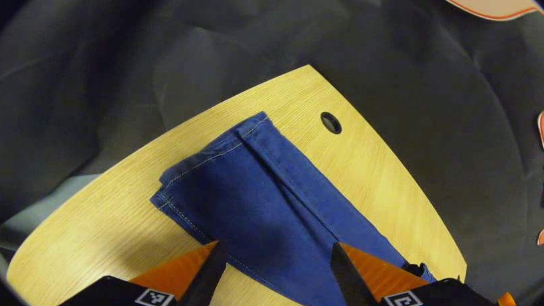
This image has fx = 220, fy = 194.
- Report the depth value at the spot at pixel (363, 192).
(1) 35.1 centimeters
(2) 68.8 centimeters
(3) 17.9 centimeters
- 1
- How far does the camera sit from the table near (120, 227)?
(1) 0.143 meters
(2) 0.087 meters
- 1
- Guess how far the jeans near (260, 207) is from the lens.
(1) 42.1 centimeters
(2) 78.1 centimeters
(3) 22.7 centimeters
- 3
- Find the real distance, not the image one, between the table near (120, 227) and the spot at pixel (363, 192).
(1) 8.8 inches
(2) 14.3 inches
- 2
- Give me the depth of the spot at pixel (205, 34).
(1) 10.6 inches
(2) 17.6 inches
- 2
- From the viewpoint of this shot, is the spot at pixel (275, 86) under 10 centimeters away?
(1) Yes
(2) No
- 2
